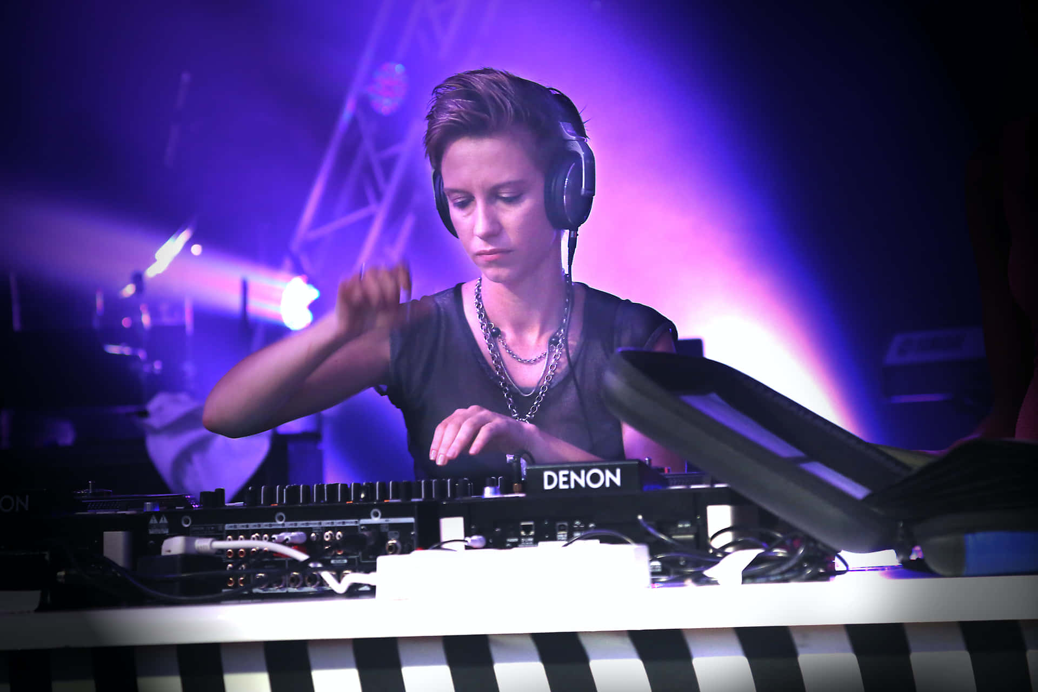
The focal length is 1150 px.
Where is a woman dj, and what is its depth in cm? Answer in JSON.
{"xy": [473, 326], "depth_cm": 137.1}
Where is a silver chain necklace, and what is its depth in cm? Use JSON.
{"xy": [499, 364], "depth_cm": 135.1}
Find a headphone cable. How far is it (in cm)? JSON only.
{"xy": [568, 357], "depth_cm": 134.9}
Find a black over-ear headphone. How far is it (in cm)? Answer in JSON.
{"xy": [556, 179], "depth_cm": 134.1}
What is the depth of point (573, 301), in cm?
136.6
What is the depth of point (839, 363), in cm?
135.0
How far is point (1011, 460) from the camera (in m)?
0.687
